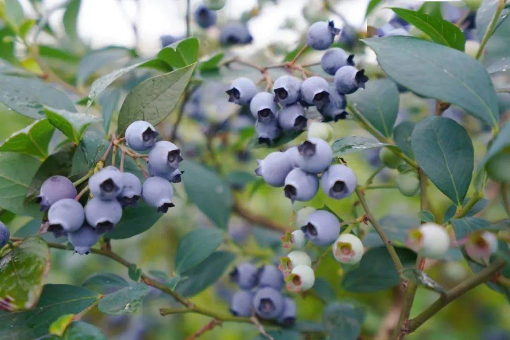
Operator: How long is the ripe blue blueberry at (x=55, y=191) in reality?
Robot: 1.5 centimetres.
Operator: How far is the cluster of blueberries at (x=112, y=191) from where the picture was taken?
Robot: 26.5 centimetres.
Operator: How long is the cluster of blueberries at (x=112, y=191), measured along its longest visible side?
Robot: 5.6 centimetres.
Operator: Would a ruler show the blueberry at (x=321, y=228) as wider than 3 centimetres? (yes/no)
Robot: No.
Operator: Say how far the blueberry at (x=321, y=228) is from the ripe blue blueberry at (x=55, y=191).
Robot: 9.8 centimetres.
